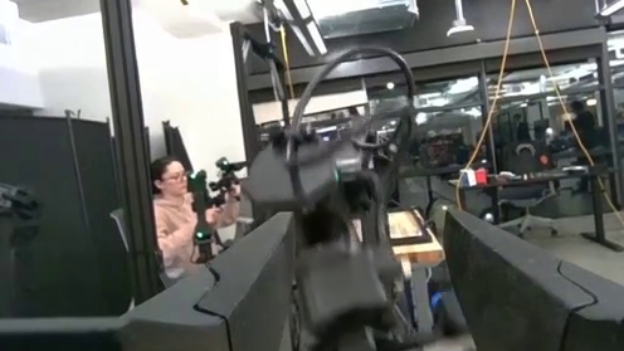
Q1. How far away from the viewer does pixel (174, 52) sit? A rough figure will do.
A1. Looks like 4.05 metres.

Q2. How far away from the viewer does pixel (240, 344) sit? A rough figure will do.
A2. Looks like 0.07 metres.

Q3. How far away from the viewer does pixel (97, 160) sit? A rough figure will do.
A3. Looks like 3.18 metres.

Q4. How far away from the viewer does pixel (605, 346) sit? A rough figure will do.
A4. Looks like 0.05 metres.

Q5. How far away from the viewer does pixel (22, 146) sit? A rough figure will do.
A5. Looks like 2.67 metres.

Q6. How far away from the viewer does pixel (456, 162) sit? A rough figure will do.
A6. Looks like 4.41 metres.

